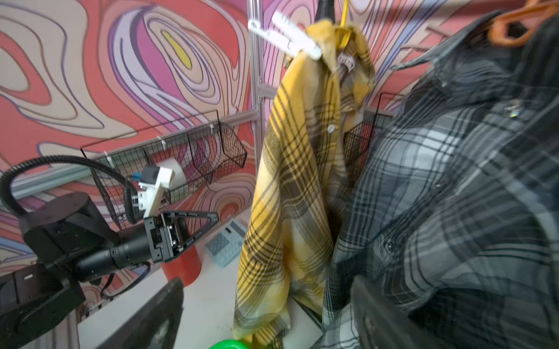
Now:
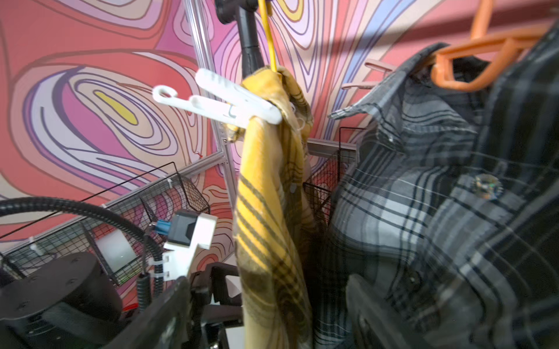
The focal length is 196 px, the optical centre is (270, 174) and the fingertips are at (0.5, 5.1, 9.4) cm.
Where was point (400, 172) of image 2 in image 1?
[445, 111]
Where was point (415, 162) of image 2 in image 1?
[460, 101]
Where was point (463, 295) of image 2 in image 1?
[477, 180]
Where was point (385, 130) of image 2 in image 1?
[440, 77]
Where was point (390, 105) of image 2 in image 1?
[448, 58]
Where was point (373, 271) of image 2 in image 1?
[402, 190]
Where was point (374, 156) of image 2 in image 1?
[421, 105]
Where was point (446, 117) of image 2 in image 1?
[490, 70]
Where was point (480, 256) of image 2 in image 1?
[496, 152]
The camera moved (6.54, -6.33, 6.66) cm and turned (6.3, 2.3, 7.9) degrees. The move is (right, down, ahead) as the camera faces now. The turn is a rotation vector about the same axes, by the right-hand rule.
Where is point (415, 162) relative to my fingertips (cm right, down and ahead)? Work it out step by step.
Same point in image 1: (460, 101)
Lens distortion: small, but non-square pixels can throw off triangulation
Depth ≈ 15.0 cm
Right of the camera = (x - centre x) × depth / focal length = (415 - 270) × 15.0 / 196 = 11.1 cm
Down from the camera = (y - centre y) × depth / focal length = (162 - 174) × 15.0 / 196 = -0.9 cm
Offset = (right, down, depth) - fingertips = (11.1, -0.9, 15.0) - (0.5, 5.1, 9.4) = (10.6, -6.0, 5.6) cm
Between the fingers? no
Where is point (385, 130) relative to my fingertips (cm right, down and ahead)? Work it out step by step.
Same point in image 1: (440, 77)
Lens distortion: small, but non-square pixels can throw off triangulation
Depth ≈ 15.3 cm
Right of the camera ≈ 9.1 cm
Down from the camera ≈ -3.2 cm
Offset = (right, down, depth) - fingertips = (9.1, -3.2, 15.3) - (0.5, 5.1, 9.4) = (8.6, -8.3, 5.9) cm
Between the fingers? no
